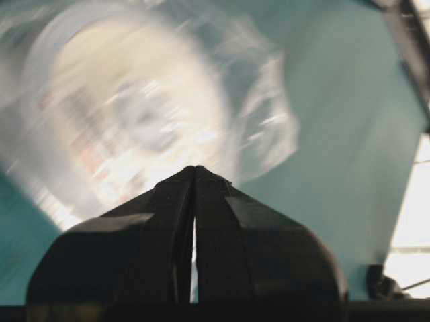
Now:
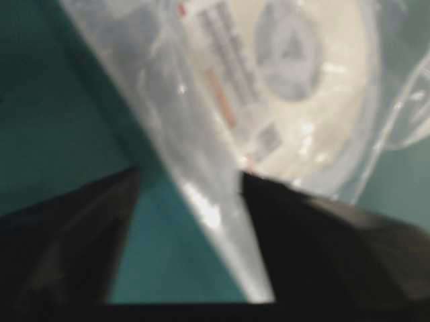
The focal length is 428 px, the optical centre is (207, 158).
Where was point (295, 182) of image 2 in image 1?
hidden
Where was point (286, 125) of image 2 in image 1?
[156, 169]
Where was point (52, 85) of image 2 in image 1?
out of view
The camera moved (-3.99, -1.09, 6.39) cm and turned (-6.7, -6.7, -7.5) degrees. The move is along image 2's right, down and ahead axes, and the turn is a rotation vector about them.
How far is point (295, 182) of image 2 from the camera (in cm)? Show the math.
Match in image 1: hidden, so can't triangulate
Estimated depth: about 22.7 cm
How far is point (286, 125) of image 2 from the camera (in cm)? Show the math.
Match in image 1: (156, 169)
Lens distortion: small
With the camera's turn undone = (156, 169) rotated by (6.7, 6.7, 7.5) degrees = (208, 116)
Shift in x = 208 - 286 = -78 px
Pixels from centre = 208 - 207 = 1 px
Depth = (focal length * move right - pixels from centre * move ahead) / shift = (428 * (-3.99) - 1 * 6.39) / (-78) = (-1707.72 - 6.39) / (-78) = -1714.11 / (-78) = 22.0 cm
